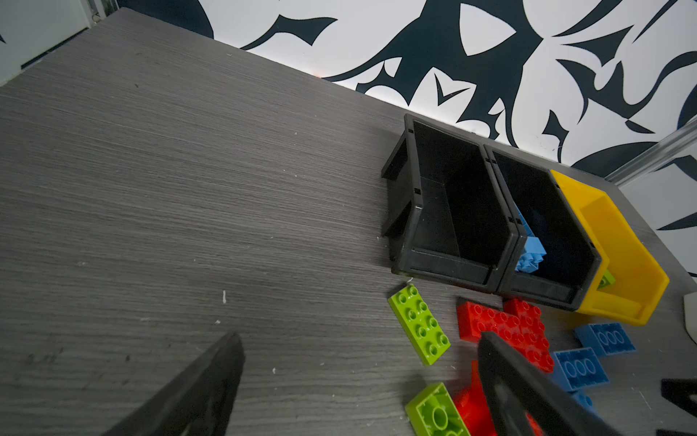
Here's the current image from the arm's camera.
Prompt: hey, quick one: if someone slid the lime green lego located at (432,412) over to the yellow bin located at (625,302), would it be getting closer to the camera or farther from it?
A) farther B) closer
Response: A)

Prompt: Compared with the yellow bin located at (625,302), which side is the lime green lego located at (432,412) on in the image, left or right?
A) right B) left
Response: B)

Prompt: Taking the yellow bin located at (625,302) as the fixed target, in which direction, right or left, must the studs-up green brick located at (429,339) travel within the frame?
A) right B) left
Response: A)

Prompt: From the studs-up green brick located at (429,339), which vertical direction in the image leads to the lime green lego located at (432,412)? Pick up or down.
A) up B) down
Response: B)

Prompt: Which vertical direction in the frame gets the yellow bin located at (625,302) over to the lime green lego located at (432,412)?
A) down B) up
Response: A)

